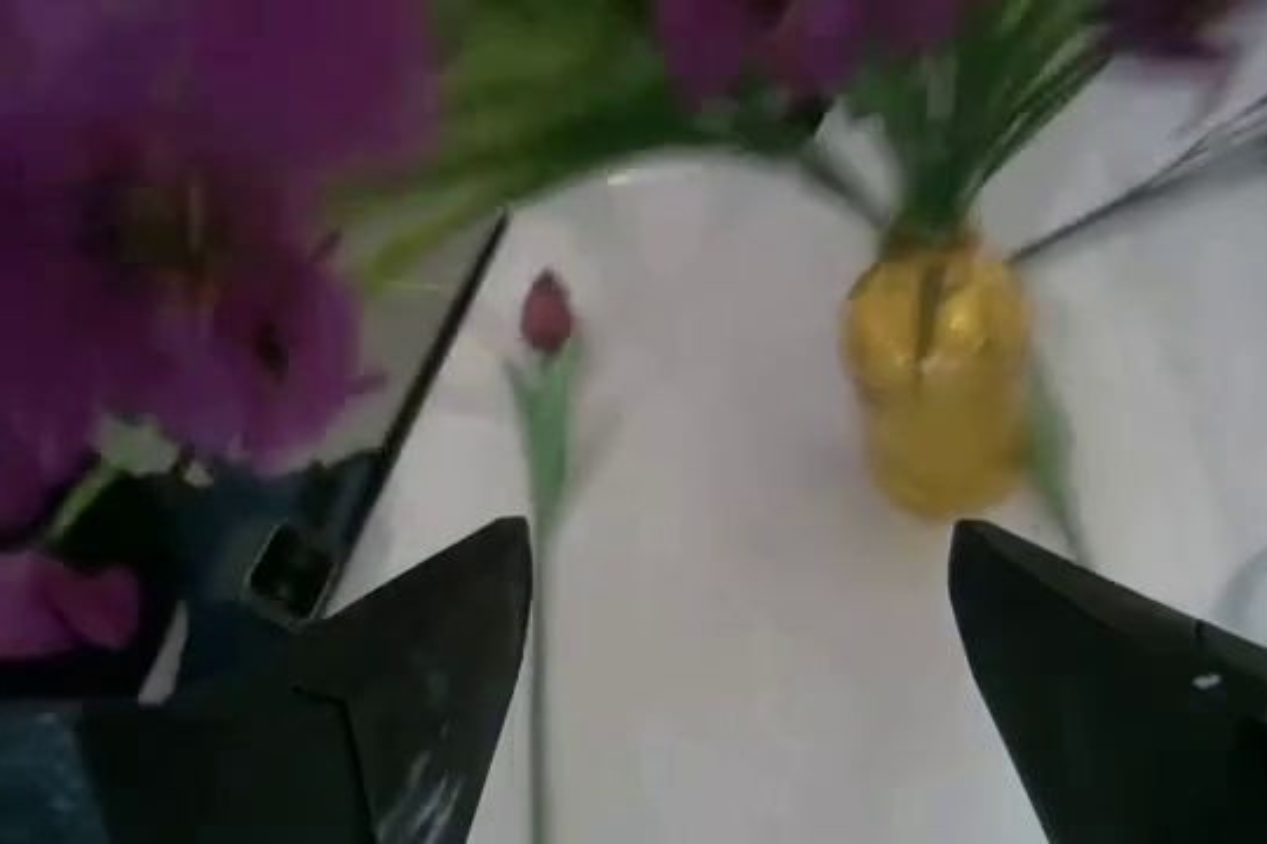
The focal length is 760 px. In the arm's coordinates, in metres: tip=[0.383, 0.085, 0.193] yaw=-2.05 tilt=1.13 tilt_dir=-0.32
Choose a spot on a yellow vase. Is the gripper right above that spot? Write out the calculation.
Yellow vase: at (932, 317)
Spot straight below the gripper: below the image
Gap right in the image ≈ 0.051 m
Gap up in the image ≈ 0.140 m
Image right, in the arm's axes = (cos(yaw), sin(yaw)) = (cos(-2.05), sin(-2.05)) = (-0.461, -0.887)
Image up, in the arm's axes = (-sin(yaw), cos(yaw)) = (0.887, -0.461)
Move = gap right × image right + gap up × image up = 0.051 × (-0.461, -0.887) + 0.140 × (0.887, -0.461) = (0.101, -0.110) m
New position = tip + move = (0.383, 0.085) + (0.101, -0.110) = (0.484, -0.025) m
Distance to move = √(0.101² + (-0.110)²) = 0.149 m
Lined up (within 0.02 m)? 0.149 ≥ 0.02, so no
